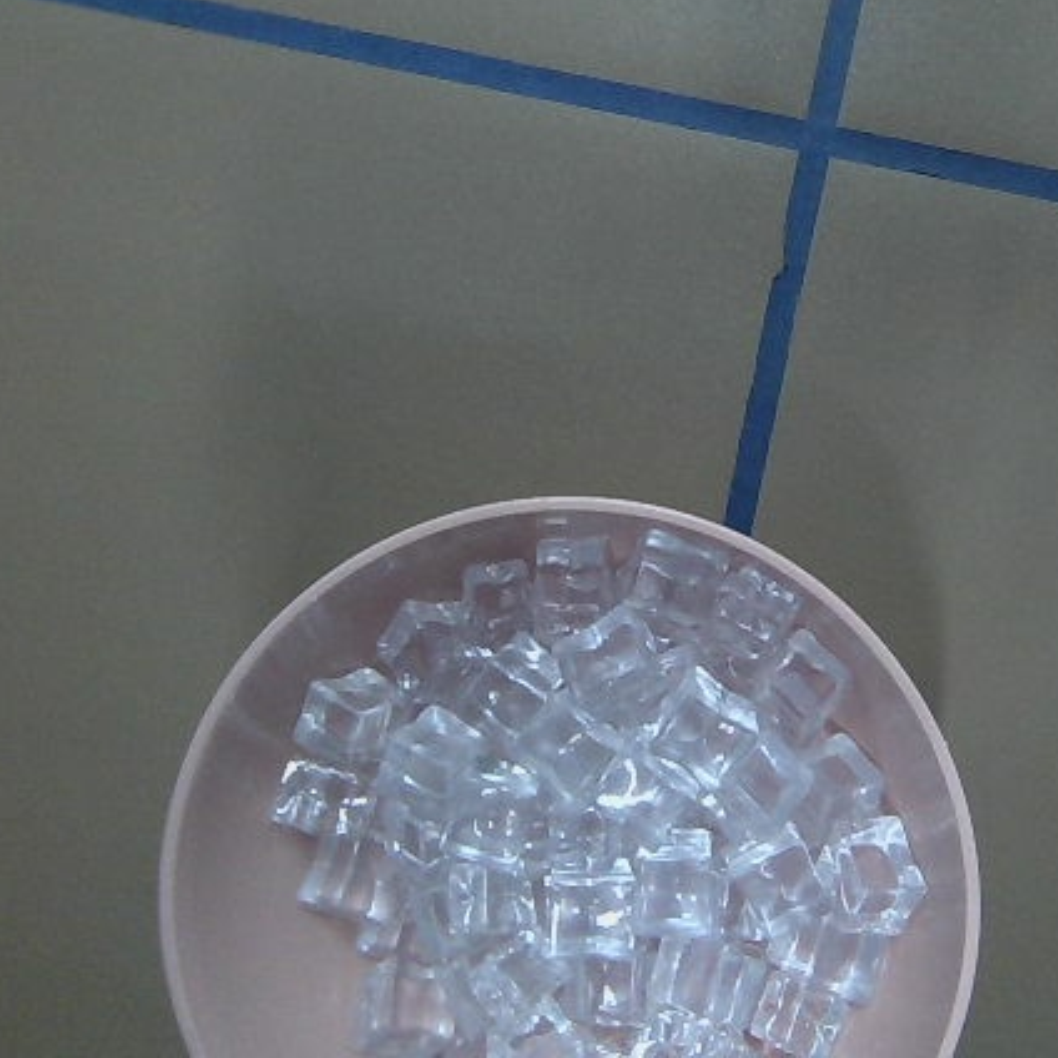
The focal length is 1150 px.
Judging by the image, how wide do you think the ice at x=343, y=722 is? Roughly 0.024 meters.
